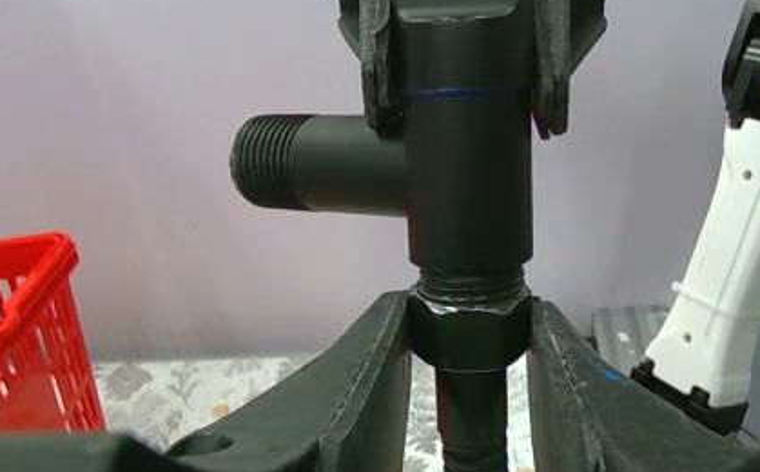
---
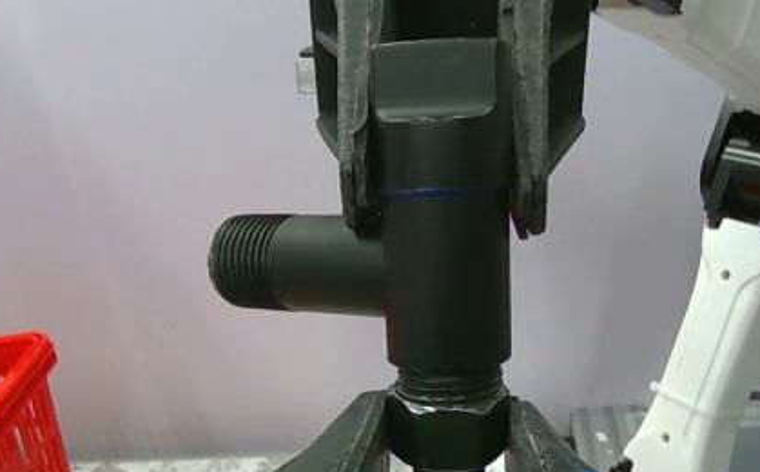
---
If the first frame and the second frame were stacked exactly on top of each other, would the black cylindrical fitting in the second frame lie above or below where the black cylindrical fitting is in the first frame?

below

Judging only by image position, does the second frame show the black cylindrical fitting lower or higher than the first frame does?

lower

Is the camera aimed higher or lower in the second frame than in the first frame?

higher

